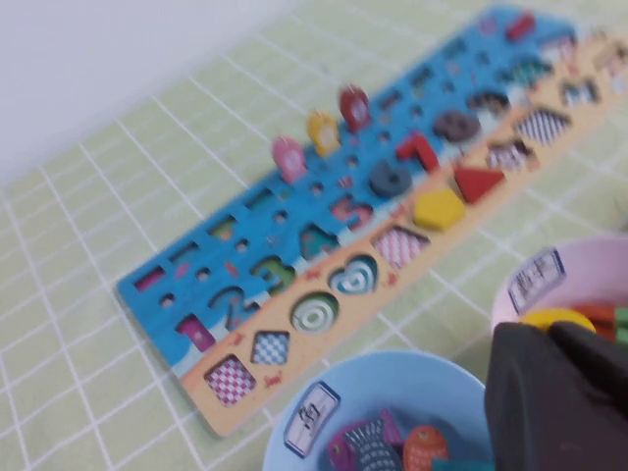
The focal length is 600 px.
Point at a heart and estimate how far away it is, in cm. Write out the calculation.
Location: (356, 279)
Endpoints: (332, 275), (376, 275)
Size in the image = 376 - 332 = 44 px
Real size ≈ 3.2 cm
Depth = focal length * real size / size in the image = 600 * 3.2 / 44 = 43.6 cm
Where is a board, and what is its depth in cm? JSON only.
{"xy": [273, 280], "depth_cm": 43.1}
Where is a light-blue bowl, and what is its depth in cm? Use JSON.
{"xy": [426, 390], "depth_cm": 31.2}
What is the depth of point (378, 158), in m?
0.49
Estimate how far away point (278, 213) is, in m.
0.49
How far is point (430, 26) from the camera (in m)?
0.63
